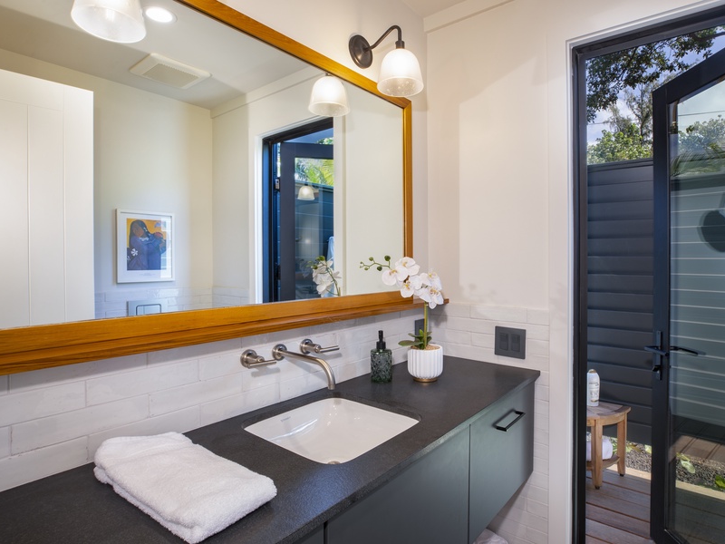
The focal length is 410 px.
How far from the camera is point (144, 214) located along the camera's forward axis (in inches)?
40.4

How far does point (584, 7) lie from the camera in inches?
61.9

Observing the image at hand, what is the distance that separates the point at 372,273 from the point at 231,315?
2.28 feet

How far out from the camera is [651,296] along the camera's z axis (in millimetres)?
2671

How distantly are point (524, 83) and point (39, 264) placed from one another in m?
1.78

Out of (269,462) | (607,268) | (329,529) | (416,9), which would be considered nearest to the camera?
(329,529)

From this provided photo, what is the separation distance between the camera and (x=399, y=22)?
6.08 feet

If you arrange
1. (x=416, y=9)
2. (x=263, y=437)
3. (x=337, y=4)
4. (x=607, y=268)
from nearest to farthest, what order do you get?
(x=263, y=437) → (x=337, y=4) → (x=416, y=9) → (x=607, y=268)

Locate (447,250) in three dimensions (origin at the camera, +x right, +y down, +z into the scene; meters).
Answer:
(0.41, -0.10, 1.97)

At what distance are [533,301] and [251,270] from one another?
1.16 metres

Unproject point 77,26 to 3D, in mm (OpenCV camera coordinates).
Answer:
(-610, -525, 888)

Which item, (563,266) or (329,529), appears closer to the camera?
(329,529)

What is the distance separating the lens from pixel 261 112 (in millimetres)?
1292

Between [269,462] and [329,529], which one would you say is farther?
[269,462]

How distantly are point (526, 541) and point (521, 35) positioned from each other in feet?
7.05

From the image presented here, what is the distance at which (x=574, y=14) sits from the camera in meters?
1.59

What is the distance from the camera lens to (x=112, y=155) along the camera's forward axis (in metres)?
0.97

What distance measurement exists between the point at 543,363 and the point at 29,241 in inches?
67.4

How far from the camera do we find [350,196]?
1.64m

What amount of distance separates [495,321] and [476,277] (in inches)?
8.4

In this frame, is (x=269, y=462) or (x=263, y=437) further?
(x=263, y=437)

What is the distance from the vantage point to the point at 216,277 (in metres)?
1.17

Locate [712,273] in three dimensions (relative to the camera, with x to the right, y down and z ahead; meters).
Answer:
(1.32, 0.01, 1.52)
